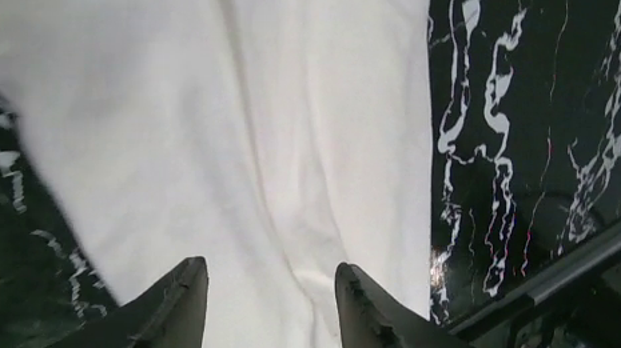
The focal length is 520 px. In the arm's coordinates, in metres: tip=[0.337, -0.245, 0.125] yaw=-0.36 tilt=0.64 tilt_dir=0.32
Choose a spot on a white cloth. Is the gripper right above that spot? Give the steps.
White cloth: pixel (206, 52)
Where the gripper would land: (157, 156)
Gap right in the image ≈ 0.025 m
Gap up in the image ≈ 0.042 m
Image right, in the arm's axes = (cos(yaw), sin(yaw)) = (cos(-0.36), sin(-0.36)) = (0.936, -0.352)
Image up, in the arm's axes = (-sin(yaw), cos(yaw)) = (0.352, 0.936)
Move = gap right · image right + gap up · image up = 0.025 · (0.936, -0.352) + 0.042 · (0.352, 0.936) = (0.038, 0.031) m
New position = tip + move = (0.337, -0.245) + (0.038, 0.031) = (0.375, -0.214) m
Distance to move = √(0.038² + 0.031²) = 0.049 m
Lined up (within 0.02 m)? 0.049 ≥ 0.02, so no
